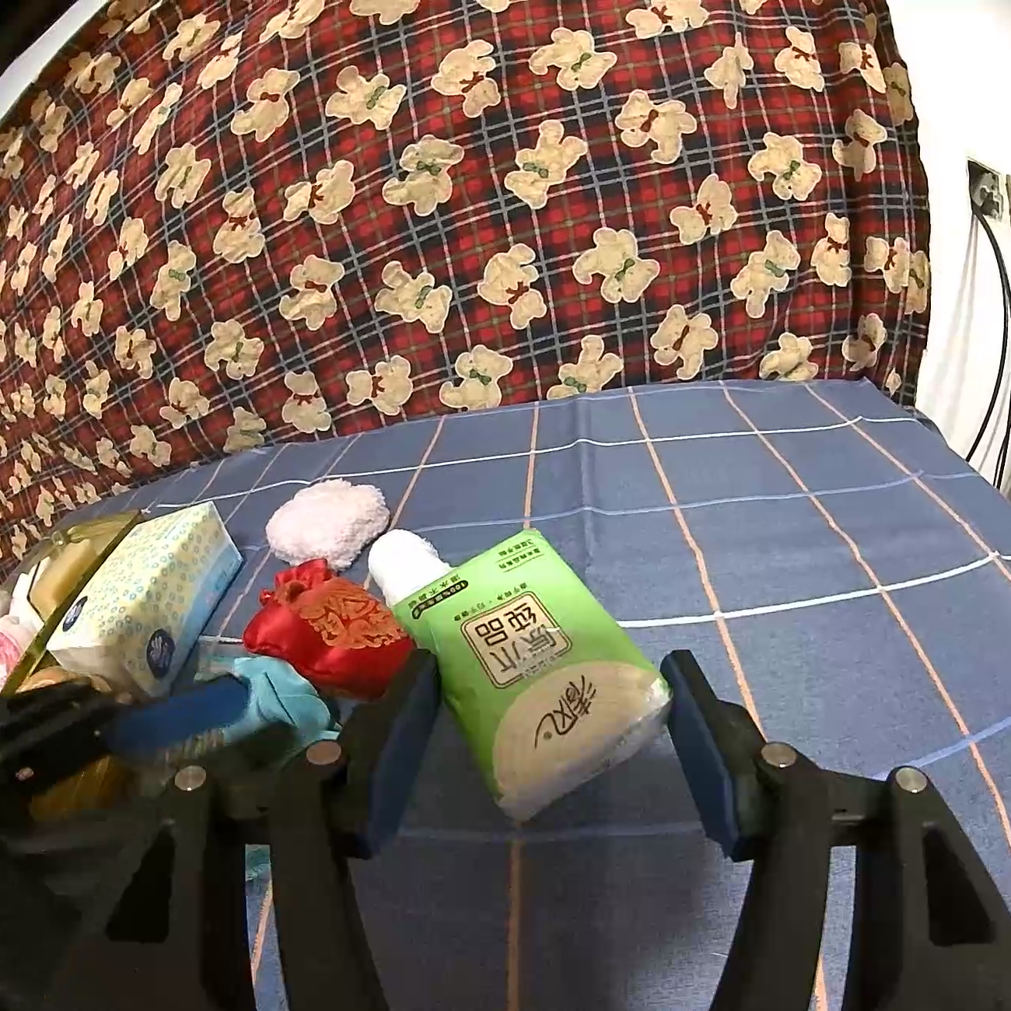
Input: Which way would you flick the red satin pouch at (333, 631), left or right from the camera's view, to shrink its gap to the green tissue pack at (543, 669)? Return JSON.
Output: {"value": "right"}
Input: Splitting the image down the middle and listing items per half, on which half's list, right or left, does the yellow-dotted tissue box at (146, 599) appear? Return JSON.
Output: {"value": "left"}
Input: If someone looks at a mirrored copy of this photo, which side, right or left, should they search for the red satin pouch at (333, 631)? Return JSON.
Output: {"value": "right"}
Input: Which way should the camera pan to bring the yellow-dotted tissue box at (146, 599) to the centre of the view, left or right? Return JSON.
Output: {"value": "left"}
